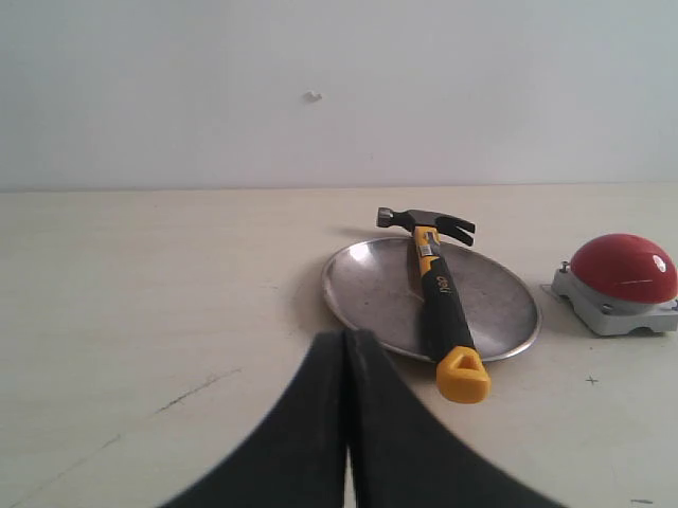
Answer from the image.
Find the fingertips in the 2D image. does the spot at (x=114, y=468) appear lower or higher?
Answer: In the 2D image, the spot at (x=114, y=468) appears lower than the fingertips.
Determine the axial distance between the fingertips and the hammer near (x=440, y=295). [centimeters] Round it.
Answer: The hammer near (x=440, y=295) is 28 centimeters ahead.
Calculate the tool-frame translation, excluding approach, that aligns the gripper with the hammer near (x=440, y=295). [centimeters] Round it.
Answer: The sideways and vertical offset from the gripper's axis to the hammer near (x=440, y=295) is 8 centimeters to the right and 13 centimeters down.
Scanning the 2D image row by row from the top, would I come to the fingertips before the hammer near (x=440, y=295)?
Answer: No.
